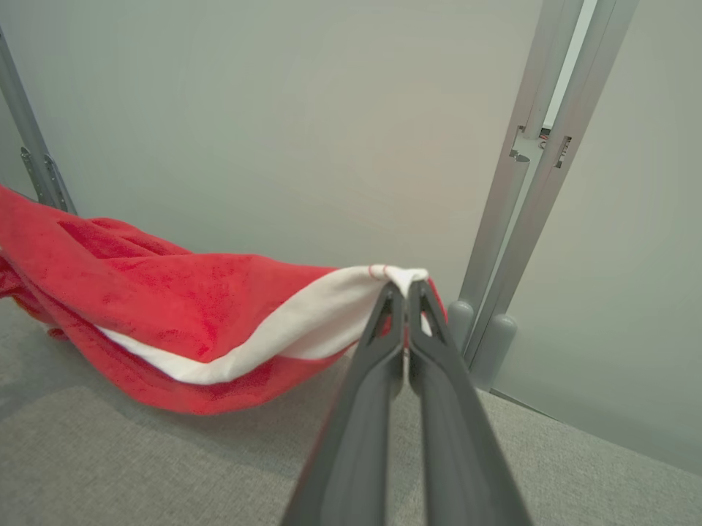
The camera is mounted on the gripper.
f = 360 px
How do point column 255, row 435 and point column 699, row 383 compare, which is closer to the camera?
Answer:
Point column 255, row 435.
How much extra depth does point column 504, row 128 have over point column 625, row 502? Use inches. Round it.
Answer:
Roughly 7 in.
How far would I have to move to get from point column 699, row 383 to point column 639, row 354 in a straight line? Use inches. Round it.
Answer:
Roughly 3 in.
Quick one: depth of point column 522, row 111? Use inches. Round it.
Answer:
Roughly 15 in.
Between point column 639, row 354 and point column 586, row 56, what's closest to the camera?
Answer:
Point column 586, row 56.
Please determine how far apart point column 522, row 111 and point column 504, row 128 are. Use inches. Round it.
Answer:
Roughly 1 in.
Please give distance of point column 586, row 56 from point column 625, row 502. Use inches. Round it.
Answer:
Roughly 15 in.
